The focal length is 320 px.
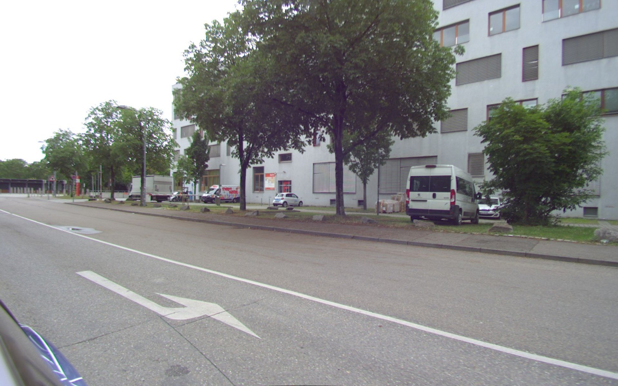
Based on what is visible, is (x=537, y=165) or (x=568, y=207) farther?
(x=568, y=207)

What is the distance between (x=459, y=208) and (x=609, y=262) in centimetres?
582

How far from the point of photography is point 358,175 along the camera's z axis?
33738mm

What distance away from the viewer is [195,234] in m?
12.9

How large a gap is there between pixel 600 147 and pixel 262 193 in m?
35.2

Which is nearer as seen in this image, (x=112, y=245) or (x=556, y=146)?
(x=112, y=245)

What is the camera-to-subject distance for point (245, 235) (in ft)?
41.3

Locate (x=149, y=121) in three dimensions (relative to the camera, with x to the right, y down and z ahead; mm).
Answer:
(-15884, -7013, 33047)

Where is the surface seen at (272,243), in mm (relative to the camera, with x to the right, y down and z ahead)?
(-1019, 1629, 10459)

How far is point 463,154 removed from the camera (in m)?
27.2

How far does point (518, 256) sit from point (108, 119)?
41195mm

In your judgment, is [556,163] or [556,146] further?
[556,163]

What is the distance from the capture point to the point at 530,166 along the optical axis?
519 inches

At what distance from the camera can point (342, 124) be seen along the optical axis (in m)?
16.1

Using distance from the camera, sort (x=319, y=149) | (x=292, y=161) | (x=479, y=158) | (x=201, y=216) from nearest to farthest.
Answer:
(x=201, y=216)
(x=479, y=158)
(x=319, y=149)
(x=292, y=161)

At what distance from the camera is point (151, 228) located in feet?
49.4

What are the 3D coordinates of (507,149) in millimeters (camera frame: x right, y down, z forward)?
(9532, -1949, 15037)

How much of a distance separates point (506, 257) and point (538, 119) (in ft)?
24.1

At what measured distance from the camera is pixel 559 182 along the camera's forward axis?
503 inches

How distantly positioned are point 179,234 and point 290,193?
26804mm

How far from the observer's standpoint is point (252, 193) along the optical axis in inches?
1746

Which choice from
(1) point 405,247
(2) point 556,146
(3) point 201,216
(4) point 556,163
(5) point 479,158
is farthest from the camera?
(5) point 479,158

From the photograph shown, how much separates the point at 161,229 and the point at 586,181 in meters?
17.5
